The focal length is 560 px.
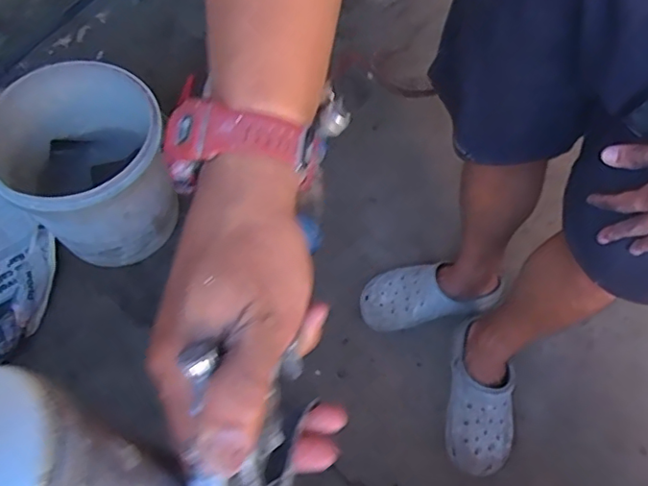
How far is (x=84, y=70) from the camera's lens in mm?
984

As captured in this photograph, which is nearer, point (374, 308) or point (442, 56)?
point (442, 56)

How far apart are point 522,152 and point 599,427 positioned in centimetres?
61.5

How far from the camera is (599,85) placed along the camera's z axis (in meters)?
0.525

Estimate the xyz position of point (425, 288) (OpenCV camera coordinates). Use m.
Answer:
(0.194, 0.087, 1.076)

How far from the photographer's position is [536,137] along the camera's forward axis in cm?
68.8

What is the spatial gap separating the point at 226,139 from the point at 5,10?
1196 millimetres

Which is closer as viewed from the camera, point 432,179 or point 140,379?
point 140,379

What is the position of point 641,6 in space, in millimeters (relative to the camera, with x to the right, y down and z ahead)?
(252, -188, 453)

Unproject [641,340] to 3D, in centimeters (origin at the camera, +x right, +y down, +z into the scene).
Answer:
(60.5, 18.5, 108.4)

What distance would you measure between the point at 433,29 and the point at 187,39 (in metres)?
0.607

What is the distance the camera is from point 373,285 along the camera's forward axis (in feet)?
3.651

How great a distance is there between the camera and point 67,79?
3.214 feet

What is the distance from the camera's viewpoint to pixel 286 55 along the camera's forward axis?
0.264 meters

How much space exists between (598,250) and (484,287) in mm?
427

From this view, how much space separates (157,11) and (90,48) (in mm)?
187

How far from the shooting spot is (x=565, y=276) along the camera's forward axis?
2.523 feet

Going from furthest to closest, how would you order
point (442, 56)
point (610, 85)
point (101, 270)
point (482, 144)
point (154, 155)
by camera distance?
point (101, 270) → point (154, 155) → point (442, 56) → point (482, 144) → point (610, 85)

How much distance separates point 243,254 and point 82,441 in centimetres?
9.4

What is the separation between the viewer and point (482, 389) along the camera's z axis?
3.246ft

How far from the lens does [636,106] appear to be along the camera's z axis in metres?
0.499

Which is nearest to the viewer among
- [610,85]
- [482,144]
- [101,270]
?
[610,85]

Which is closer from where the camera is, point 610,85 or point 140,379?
point 610,85
